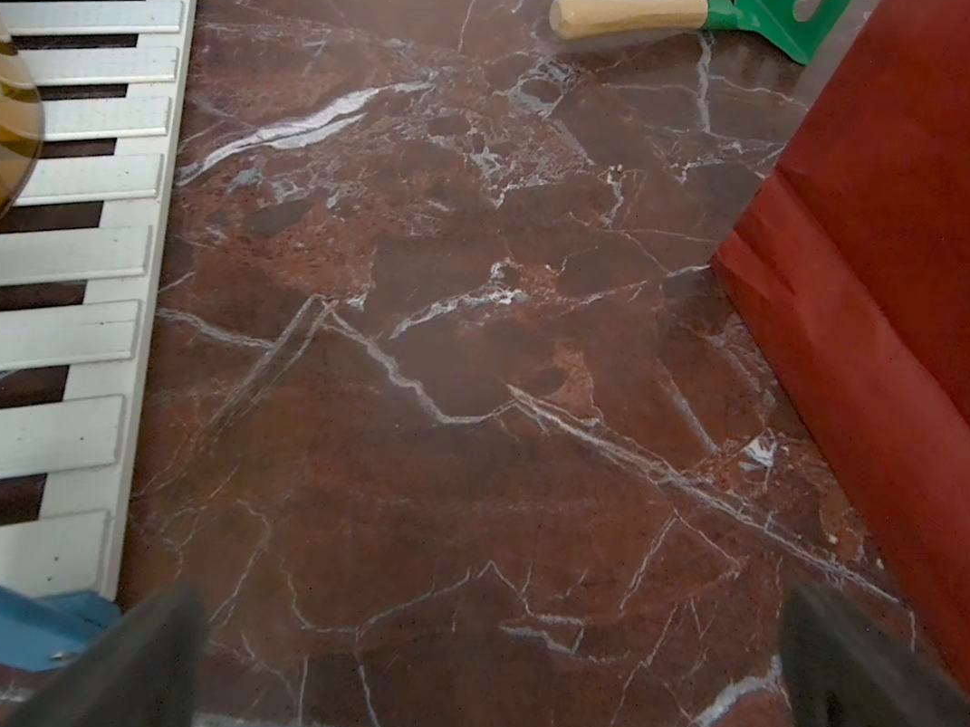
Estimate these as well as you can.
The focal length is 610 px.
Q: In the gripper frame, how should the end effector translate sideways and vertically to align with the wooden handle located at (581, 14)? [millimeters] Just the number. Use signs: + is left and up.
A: [-46, 58]
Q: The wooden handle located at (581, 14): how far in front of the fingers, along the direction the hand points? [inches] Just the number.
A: 10.5
